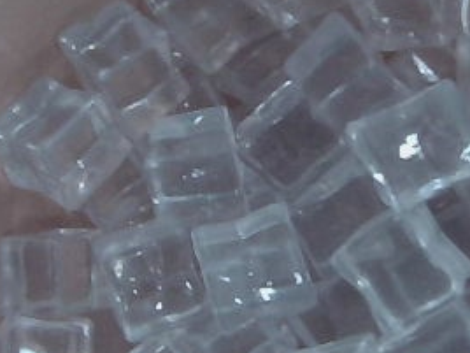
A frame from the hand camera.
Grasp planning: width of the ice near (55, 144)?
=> About 3 cm.
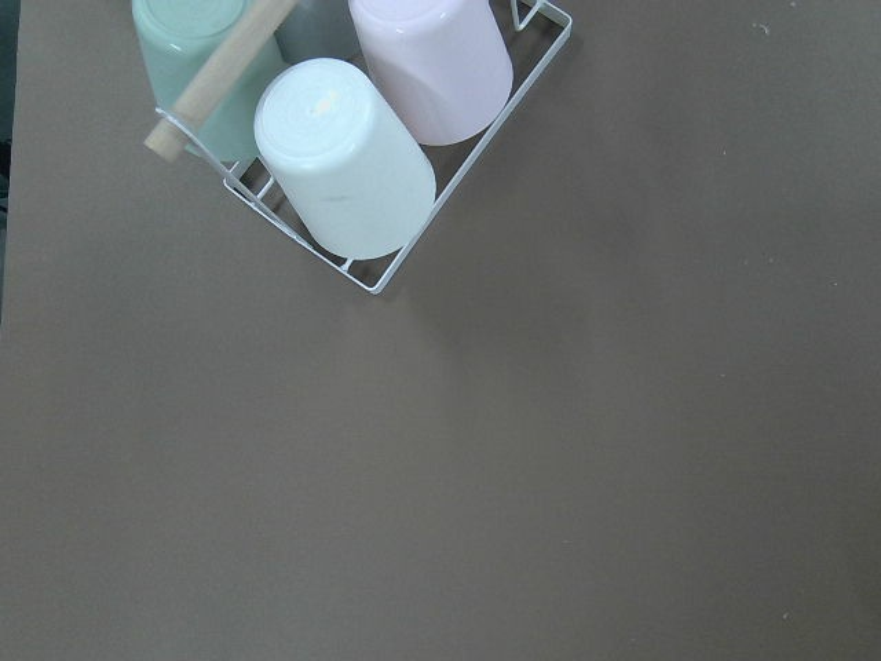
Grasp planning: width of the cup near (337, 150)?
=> About 6 cm.
